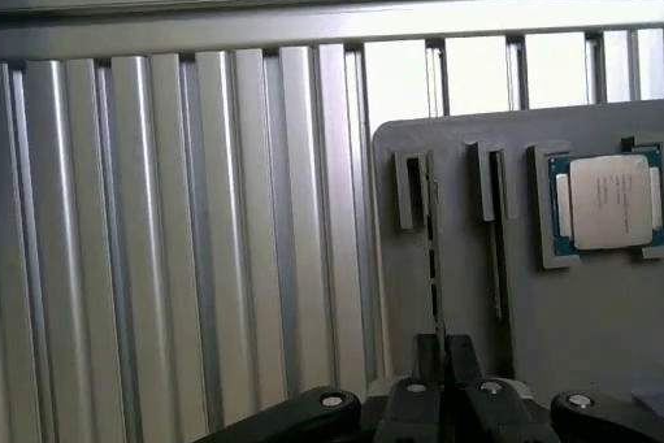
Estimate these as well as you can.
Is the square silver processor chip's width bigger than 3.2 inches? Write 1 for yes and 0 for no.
0
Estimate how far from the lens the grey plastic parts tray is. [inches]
9.8 inches
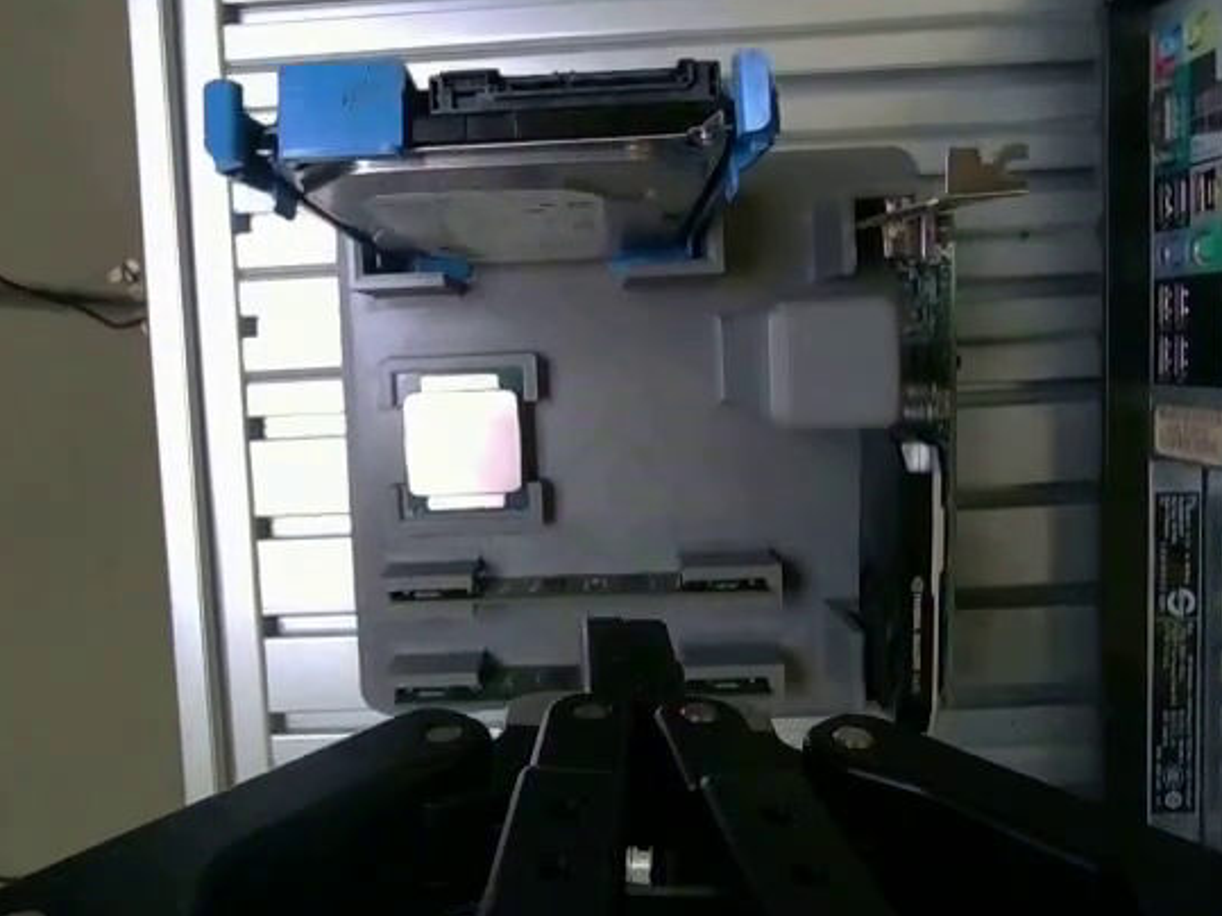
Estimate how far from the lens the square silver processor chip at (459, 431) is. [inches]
12.8 inches
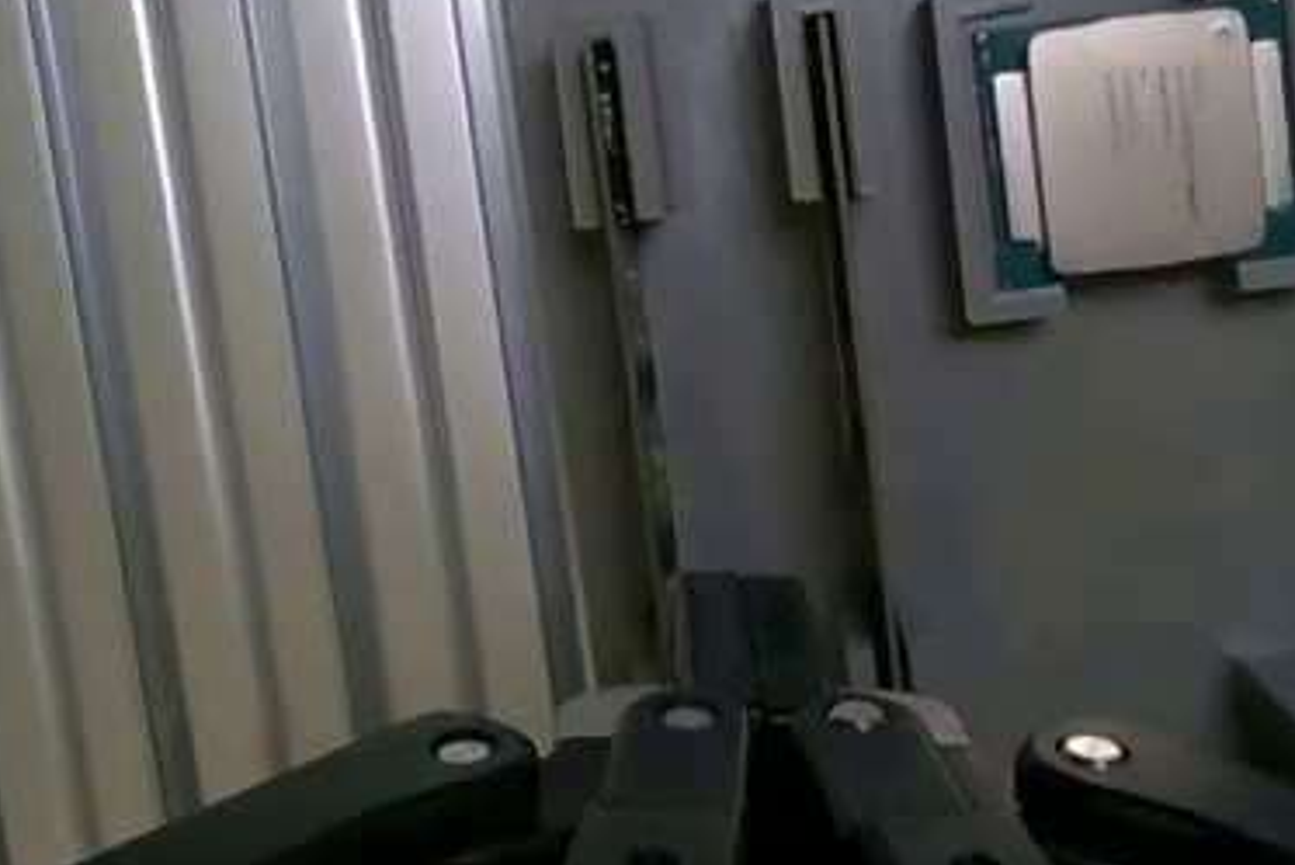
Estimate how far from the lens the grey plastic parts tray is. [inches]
9.8 inches
